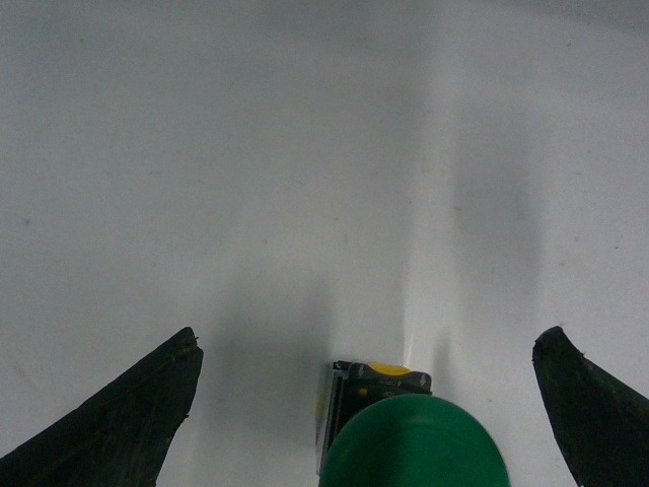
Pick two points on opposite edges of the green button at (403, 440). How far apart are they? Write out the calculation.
True span ~ 3.2 cm
Opposite edges: (335, 440), (492, 440)
Span in the image = 492 - 335 = 157 px
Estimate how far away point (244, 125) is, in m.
0.161
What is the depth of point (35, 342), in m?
0.142
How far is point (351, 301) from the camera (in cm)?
15.4
